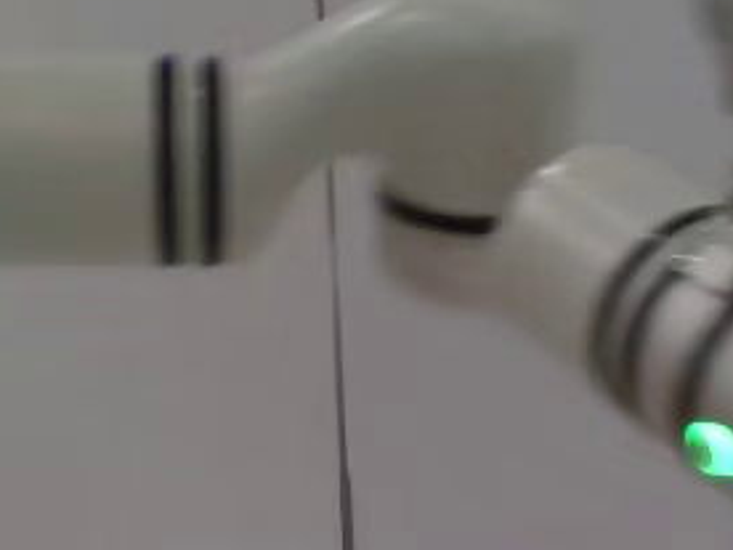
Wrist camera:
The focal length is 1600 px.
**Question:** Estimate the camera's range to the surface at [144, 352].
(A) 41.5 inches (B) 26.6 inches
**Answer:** (B) 26.6 inches

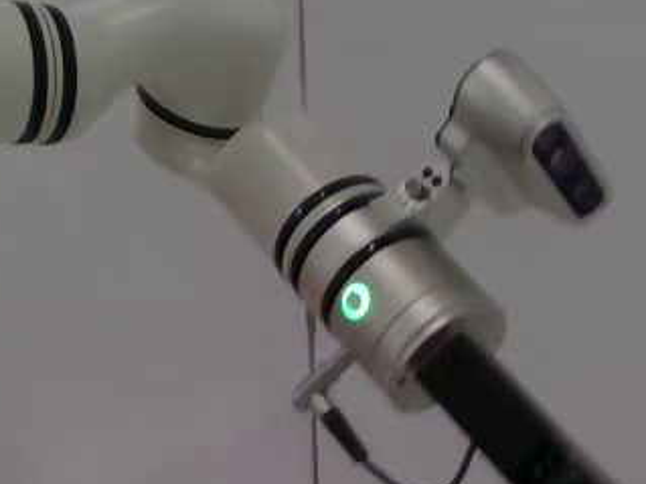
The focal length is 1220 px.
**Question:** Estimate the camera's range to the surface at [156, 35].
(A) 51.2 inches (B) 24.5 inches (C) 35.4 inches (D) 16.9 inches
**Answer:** (D) 16.9 inches

